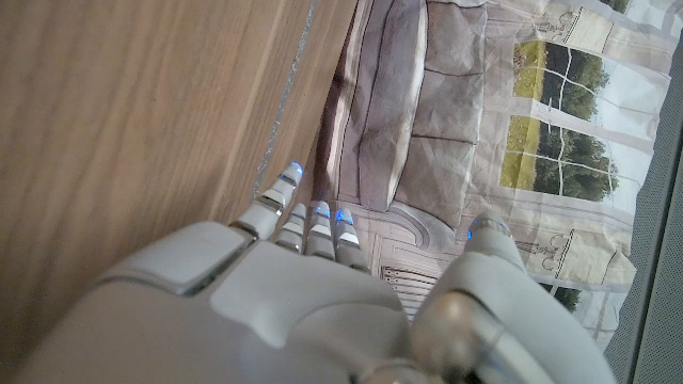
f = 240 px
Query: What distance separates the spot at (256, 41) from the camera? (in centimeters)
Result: 20cm, roughly.
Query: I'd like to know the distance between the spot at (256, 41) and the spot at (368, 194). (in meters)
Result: Best guess: 0.39m.
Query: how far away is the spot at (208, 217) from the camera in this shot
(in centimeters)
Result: I'd say 21cm.
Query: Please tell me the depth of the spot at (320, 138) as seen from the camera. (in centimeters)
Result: About 56cm.
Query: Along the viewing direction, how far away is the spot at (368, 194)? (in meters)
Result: About 0.55m from the camera.
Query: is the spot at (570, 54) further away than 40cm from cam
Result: yes
